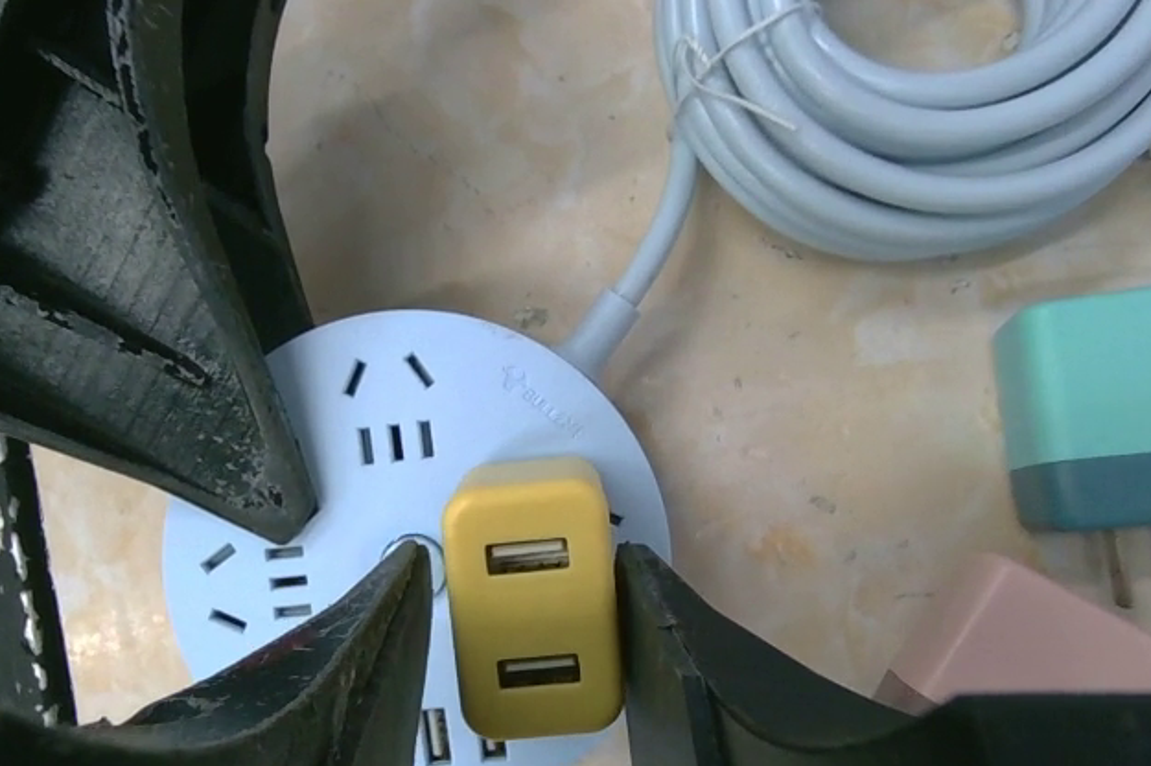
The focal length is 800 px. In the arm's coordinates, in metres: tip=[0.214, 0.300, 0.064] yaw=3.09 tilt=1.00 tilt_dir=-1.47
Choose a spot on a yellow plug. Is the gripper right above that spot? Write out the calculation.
Yellow plug: pixel (523, 523)
Where the gripper would land: (528, 556)
Gap right in the image ~ 0.005 m
Gap up in the image ~ 0.006 m
Image right, in the arm's axes = (cos(yaw), sin(yaw)) = (cos(3.09), sin(3.09)) = (-0.999, 0.052)
Image up, in the arm's axes = (-sin(yaw), cos(yaw)) = (-0.052, -0.999)
Move = gap right * image right + gap up * image up = 0.005 * (-0.999, 0.052) + 0.006 * (-0.052, -0.999) = (-0.005, -0.006) m
Target = tip + move = (0.214, 0.300) + (-0.005, -0.006) = (0.209, 0.294) m
Length of the move = sqrt((-0.005)**2 + (-0.006)**2) = 0.008 m
Lined up (within 0.02 m)? 0.008 < 0.02, so yes
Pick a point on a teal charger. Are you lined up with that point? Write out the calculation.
Teal charger: pixel (1142, 415)
Where the gripper would land: (528, 556)
Gap right in the image ~ 0.113 m
Gap up in the image ~ 0.027 m
Image right, in the arm's axes = (cos(yaw), sin(yaw)) = (cos(3.09), sin(3.09)) = (-0.999, 0.052)
Image up, in the arm's axes = (-sin(yaw), cos(yaw)) = (-0.052, -0.999)
Move = gap right * image right + gap up * image up = 0.113 * (-0.999, 0.052) + 0.027 * (-0.052, -0.999) = (-0.114, -0.021) m
Target = tip + move = (0.214, 0.300) + (-0.114, -0.021) = (0.100, 0.279) m
Length of the move = sqrt((-0.114)**2 + (-0.021)**2) = 0.116 m
Lined up (within 0.02 m)? 0.116 >= 0.02, so no
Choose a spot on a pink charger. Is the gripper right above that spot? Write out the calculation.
Pink charger: pixel (1011, 636)
Where the gripper would land: (528, 556)
Gap right in the image ~ 0.089 m
Gap up in the image ~ -0.014 m
Image right, in the arm's axes = (cos(yaw), sin(yaw)) = (cos(3.09), sin(3.09)) = (-0.999, 0.052)
Image up, in the arm's axes = (-sin(yaw), cos(yaw)) = (-0.052, -0.999)
Move = gap right * image right + gap up * image up = 0.089 * (-0.999, 0.052) + (-0.014) * (-0.052, -0.999) = (-0.088, 0.019) m
Target = tip + move = (0.214, 0.300) + (-0.088, 0.019) = (0.126, 0.319) m
Length of the move = sqrt((-0.088)**2 + 0.019**2) = 0.090 m
Lined up (within 0.02 m)? 0.090 >= 0.02, so no
